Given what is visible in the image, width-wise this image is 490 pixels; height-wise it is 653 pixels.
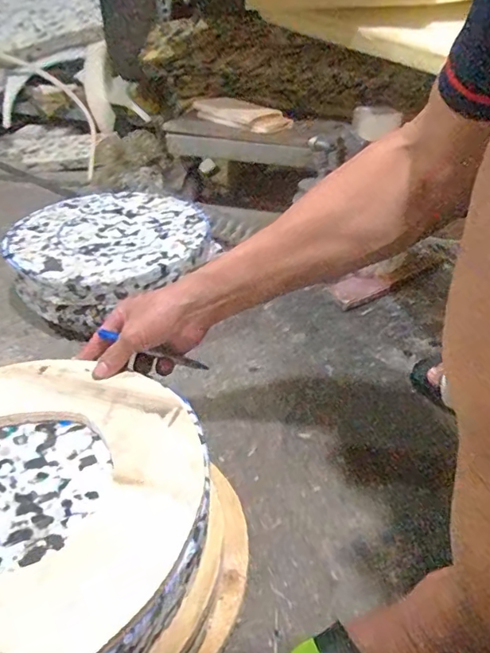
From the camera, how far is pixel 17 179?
1272mm

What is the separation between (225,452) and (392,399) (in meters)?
0.236

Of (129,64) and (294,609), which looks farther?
(129,64)

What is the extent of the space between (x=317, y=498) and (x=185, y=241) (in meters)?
0.420

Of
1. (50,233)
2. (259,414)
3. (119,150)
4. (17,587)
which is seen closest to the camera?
(17,587)

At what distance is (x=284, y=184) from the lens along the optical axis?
1.147 metres

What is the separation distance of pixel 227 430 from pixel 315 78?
86.0 centimetres

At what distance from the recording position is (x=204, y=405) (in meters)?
0.637

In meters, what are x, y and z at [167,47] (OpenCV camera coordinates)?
(-0.185, -0.665, 1.148)

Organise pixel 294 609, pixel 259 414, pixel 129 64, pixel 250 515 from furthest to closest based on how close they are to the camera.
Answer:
1. pixel 129 64
2. pixel 259 414
3. pixel 250 515
4. pixel 294 609

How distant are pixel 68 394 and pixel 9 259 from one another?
0.334 m

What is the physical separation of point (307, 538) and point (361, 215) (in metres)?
0.316

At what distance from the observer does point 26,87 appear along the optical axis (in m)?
1.421

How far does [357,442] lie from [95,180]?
0.998 m

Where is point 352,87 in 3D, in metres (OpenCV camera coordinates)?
(0.229, -0.508, 1.034)

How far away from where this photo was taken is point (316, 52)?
1.066 metres

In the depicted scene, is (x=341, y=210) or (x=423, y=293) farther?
(x=423, y=293)

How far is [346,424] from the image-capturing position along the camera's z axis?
0.612m

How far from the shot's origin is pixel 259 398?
64.4cm

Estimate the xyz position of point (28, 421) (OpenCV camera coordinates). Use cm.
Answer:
(-19.8, 8.6, 44.8)

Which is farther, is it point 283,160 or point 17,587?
point 283,160

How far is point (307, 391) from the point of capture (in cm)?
65.6

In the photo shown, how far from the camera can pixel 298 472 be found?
1.824ft
